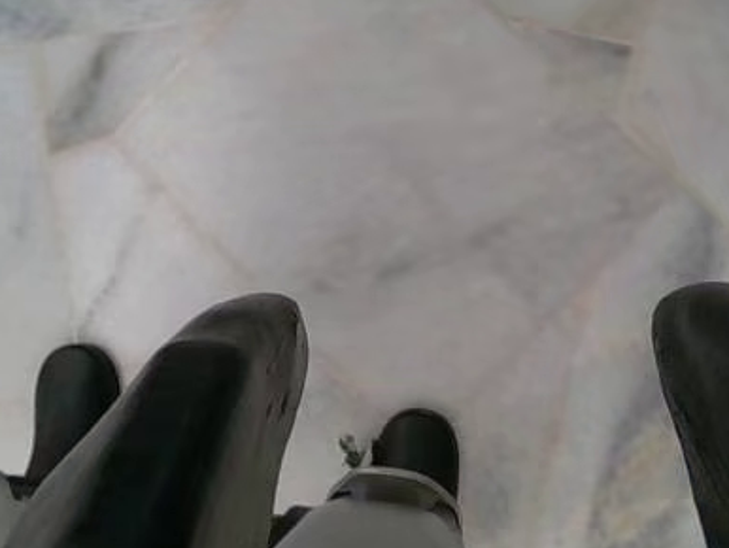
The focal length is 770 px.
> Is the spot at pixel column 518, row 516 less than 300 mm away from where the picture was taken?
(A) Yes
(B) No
B
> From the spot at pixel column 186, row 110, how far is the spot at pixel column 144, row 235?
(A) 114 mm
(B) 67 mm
A
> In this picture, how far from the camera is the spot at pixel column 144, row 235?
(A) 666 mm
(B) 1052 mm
A
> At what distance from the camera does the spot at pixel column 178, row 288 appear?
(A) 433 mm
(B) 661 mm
B
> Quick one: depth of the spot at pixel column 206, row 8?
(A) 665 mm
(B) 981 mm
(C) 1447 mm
A
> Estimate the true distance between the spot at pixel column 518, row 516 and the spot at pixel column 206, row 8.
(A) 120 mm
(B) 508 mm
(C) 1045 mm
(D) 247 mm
B
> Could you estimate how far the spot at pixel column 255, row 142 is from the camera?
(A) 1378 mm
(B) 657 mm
B
